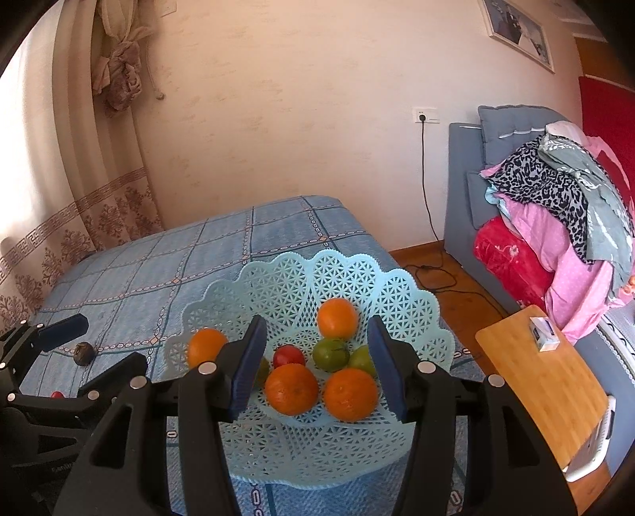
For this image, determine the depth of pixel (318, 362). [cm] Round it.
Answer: ~18 cm
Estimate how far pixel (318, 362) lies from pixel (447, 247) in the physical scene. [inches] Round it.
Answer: ~63 in
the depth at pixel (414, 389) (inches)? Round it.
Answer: ~3 in
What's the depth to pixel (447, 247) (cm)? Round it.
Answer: ~149 cm
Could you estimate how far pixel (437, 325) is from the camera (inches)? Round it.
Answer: ~6 in
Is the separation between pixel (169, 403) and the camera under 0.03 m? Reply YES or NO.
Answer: NO
